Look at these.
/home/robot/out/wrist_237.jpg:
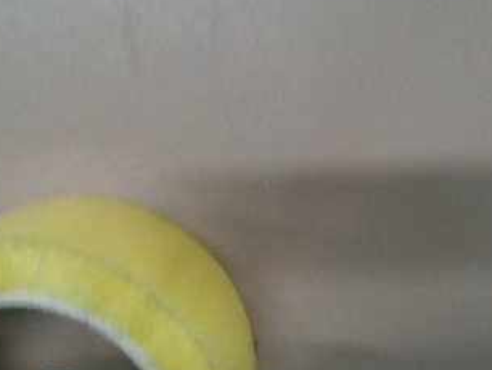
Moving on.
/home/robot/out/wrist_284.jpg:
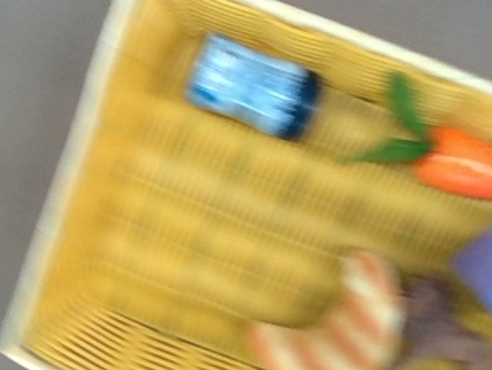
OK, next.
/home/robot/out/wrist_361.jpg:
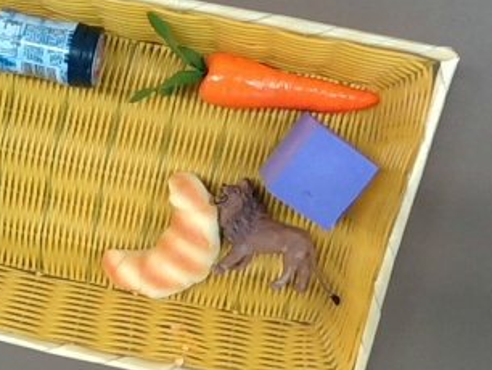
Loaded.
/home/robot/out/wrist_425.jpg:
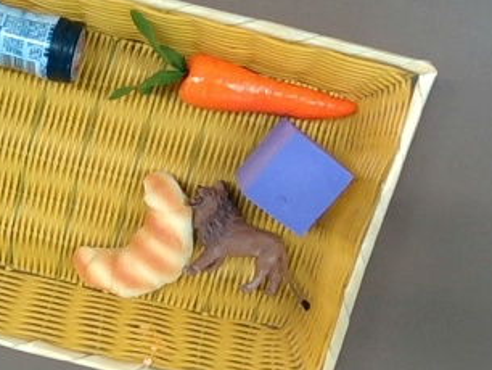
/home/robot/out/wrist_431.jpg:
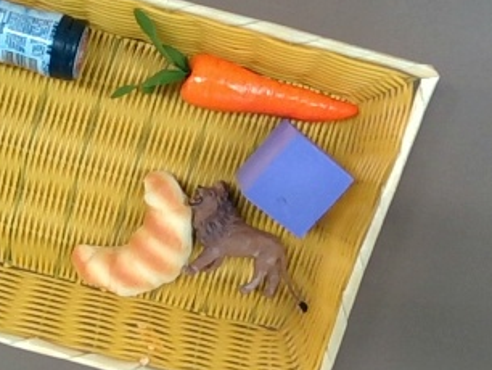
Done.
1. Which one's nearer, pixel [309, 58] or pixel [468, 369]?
pixel [309, 58]
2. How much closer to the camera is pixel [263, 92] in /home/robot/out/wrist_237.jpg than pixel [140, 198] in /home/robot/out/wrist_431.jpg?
34.0 cm
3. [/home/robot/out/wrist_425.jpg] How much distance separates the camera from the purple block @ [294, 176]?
46.7 cm
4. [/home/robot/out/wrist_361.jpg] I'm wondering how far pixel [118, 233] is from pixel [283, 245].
14.4 cm
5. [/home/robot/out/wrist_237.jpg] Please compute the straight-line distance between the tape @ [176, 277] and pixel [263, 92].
6.2 cm
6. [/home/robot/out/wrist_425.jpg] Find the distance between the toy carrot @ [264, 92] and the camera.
48.3 cm
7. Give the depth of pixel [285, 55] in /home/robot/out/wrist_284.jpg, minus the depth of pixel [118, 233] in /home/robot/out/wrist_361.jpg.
-13.5 cm
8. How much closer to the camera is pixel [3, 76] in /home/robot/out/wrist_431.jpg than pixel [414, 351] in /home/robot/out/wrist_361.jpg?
7.9 cm
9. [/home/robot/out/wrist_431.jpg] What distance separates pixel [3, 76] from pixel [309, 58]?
24.5 cm
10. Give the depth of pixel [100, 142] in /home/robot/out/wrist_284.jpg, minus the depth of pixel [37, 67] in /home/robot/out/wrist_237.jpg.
19.9 cm
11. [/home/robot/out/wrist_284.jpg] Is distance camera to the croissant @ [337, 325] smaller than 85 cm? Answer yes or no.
yes
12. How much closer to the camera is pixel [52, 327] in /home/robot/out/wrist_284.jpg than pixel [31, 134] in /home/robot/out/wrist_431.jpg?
7.8 cm
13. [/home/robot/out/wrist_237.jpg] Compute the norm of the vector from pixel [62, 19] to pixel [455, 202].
13.0 cm
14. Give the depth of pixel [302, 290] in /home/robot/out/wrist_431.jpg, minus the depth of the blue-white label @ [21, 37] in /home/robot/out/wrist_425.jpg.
10.3 cm
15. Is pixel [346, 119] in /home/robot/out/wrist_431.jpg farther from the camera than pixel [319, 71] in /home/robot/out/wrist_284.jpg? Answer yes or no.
yes
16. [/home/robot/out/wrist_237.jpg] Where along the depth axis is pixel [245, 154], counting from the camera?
19.0 cm
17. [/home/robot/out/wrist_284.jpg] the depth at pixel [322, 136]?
43.8 cm
